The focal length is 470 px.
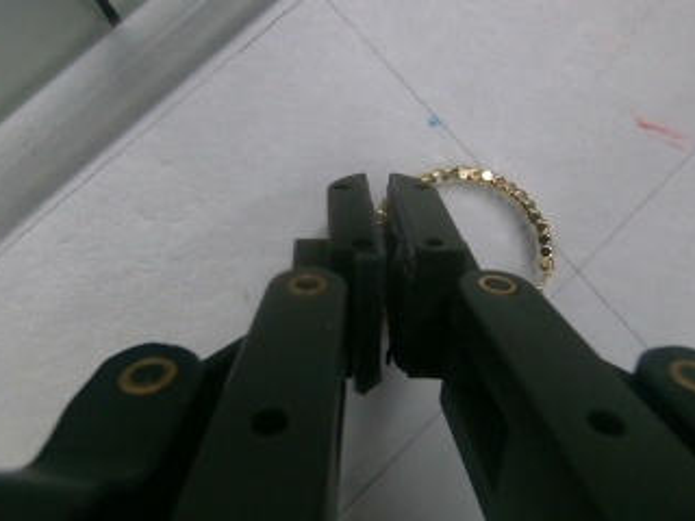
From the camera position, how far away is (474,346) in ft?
0.238

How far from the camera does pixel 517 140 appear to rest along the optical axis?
0.375 ft

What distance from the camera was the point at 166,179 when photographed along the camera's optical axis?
4.17 inches

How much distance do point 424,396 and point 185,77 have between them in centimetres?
9.2

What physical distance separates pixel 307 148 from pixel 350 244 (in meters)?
0.035

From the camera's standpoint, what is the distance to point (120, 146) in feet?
0.346

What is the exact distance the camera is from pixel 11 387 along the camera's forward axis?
100 millimetres

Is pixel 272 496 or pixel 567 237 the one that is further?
pixel 567 237

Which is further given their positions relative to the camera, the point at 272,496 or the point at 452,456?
the point at 452,456

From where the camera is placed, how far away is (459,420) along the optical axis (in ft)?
0.264

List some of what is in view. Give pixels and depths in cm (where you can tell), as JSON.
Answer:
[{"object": "gold beaded ring", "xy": [507, 205]}, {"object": "white table", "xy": [155, 270], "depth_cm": 10.4}]

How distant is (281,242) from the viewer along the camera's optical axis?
0.353 ft

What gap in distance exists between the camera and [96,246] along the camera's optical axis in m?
0.104

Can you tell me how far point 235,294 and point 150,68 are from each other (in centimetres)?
5.5

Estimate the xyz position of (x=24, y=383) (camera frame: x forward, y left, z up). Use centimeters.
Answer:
(10.0, 7.0, -2.7)

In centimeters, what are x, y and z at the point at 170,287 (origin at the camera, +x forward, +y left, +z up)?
(10.5, 3.9, -0.6)

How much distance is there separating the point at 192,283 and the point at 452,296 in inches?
2.27

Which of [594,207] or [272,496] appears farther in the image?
[594,207]
